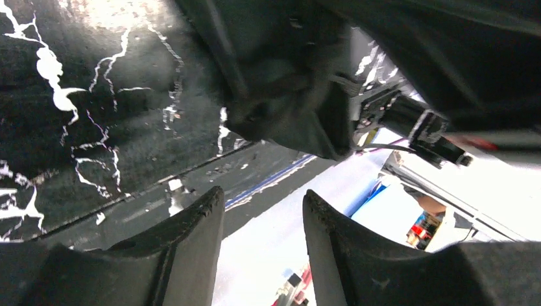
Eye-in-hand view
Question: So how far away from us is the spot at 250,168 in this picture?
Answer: approx. 277 millimetres

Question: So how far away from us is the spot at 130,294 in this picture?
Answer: approx. 52 millimetres

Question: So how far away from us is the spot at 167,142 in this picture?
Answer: approx. 181 millimetres

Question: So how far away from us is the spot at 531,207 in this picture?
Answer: approx. 615 millimetres

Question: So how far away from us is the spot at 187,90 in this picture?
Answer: approx. 170 millimetres

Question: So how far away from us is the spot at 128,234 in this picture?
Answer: approx. 203 millimetres

